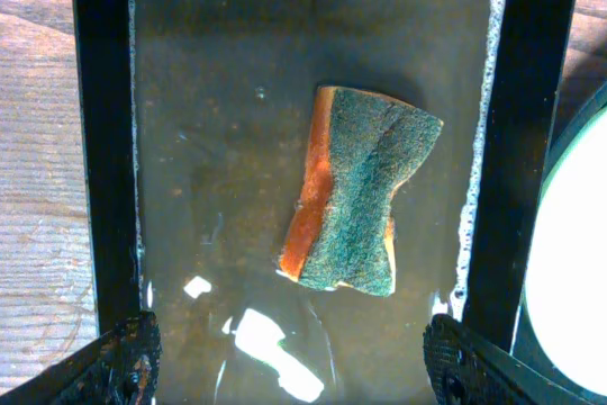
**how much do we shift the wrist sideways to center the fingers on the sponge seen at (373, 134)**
3.5 centimeters right

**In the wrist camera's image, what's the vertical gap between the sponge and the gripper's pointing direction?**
3.0 centimeters up

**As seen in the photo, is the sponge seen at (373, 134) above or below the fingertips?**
above

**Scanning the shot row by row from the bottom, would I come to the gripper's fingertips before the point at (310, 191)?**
yes

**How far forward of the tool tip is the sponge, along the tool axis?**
8.2 centimeters

